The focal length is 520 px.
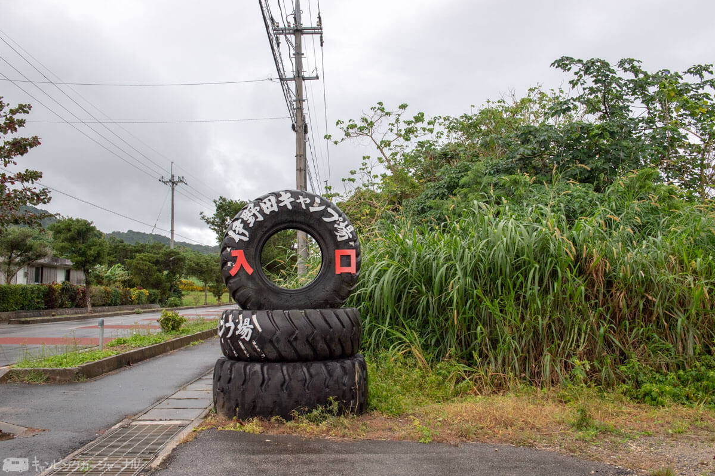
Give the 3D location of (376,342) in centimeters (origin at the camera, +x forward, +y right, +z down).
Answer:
(637, 23, 129)

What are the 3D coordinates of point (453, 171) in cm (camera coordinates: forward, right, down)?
(1227, 228, -157)

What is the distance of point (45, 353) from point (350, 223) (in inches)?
251

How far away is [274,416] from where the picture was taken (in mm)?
4414

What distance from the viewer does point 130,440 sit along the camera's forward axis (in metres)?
4.15

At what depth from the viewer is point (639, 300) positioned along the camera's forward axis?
5.86 metres

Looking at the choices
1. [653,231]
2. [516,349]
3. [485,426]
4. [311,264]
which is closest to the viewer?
[485,426]

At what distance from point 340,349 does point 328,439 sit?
0.85 metres

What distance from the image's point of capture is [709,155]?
11308 mm

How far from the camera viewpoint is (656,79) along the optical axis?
1199 centimetres

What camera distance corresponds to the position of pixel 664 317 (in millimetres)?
5939

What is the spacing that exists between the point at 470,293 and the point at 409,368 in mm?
1120

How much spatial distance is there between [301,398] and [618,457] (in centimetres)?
246

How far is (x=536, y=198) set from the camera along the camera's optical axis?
805cm

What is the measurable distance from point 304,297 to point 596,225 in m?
3.80

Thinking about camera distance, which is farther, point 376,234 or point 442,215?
point 442,215

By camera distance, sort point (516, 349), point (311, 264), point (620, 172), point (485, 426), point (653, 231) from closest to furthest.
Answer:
point (485, 426), point (516, 349), point (653, 231), point (311, 264), point (620, 172)

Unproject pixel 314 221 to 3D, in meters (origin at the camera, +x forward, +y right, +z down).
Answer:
(5.12, -0.42, -0.16)

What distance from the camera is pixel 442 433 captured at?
4.19 meters

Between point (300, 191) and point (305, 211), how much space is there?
237 mm

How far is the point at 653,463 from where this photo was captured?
353 cm

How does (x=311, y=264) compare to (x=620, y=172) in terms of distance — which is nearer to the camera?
(x=311, y=264)

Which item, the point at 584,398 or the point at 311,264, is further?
the point at 311,264
